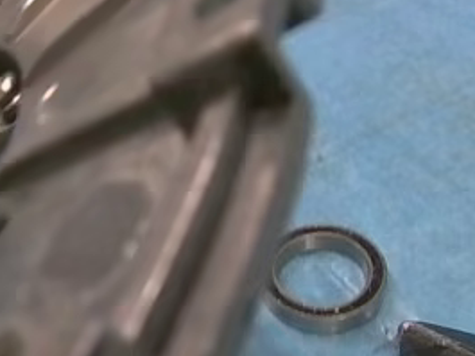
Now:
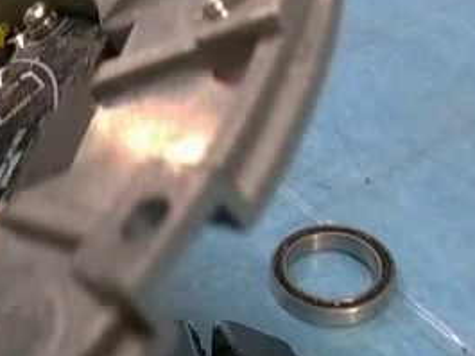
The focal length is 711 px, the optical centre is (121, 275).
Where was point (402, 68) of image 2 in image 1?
[373, 41]
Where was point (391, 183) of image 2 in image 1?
[343, 160]
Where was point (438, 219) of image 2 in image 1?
[383, 198]
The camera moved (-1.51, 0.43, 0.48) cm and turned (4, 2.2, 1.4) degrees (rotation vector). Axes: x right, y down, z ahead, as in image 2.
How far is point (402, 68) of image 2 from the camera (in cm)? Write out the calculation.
Match in image 1: (373, 41)
Lens distortion: small
Corrected for the turn = (373, 41) rotated by (-4, -2.2, -1.4) degrees = (333, 92)
Parallax in x = 333 − 402 = -69 px
Pixels from centre = 333 − 121 = 212 px
Depth = (focal length × move right − pixels from centre × move ahead) / parallax = (711 × (-1.51) − 212 × 0.48) / (-69) = (-1073.61 − 101.76) / (-69) = -1175.37 / (-69) = 17.0 cm
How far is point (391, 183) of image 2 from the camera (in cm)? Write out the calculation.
Match in image 1: (343, 160)
Lens distortion: small
Corrected for the turn = (343, 160) rotated by (-4, -2.2, -1.4) degrees = (309, 206)
Parallax in x = 309 − 391 = -82 px
Pixels from centre = 309 − 121 = 188 px
Depth = (focal length × move right − pixels from centre × move ahead) / parallax = (711 × (-1.51) − 188 × 0.48) / (-82) = (-1073.61 − 90.24) / (-82) = -1163.85 / (-82) = 14.2 cm
